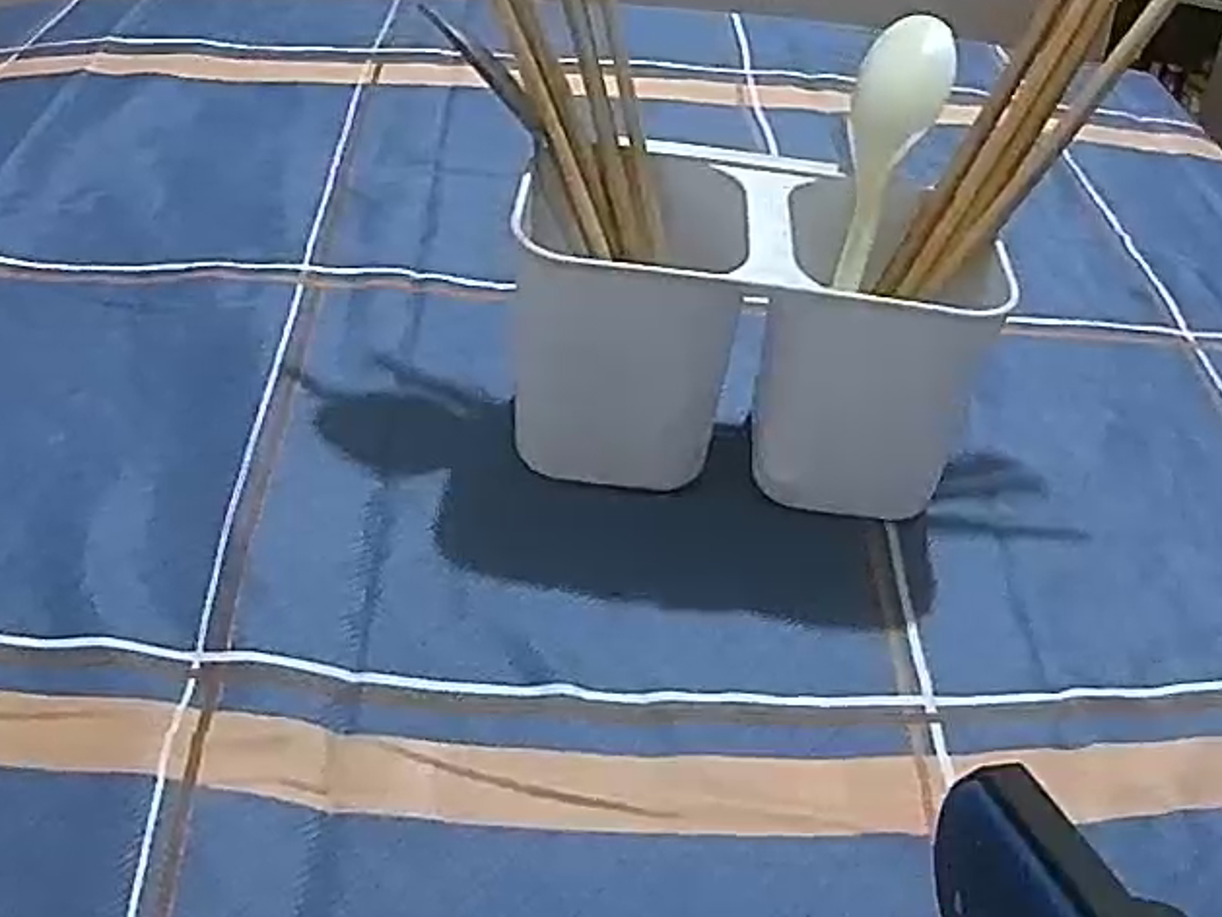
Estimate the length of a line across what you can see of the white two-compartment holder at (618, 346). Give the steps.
Actual span ≈ 14.2 cm
Edge pixels: (515, 298), (982, 357)
Span in the image = sqrt((982 - 515)^2 + (357 - 298)^2) = 471 px
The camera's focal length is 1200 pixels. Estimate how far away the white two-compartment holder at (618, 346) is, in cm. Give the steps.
Distance = focal length * actual span / span in the image = 1200 * 14.2 / 471 = 36.2 cm
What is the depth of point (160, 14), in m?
0.713
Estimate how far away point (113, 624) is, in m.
0.346
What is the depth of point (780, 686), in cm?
33.2
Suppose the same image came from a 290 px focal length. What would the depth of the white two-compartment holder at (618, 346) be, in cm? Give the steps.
Distance = focal length * actual span / span in the image = 290 * 14.2 / 471 = 8.7 cm
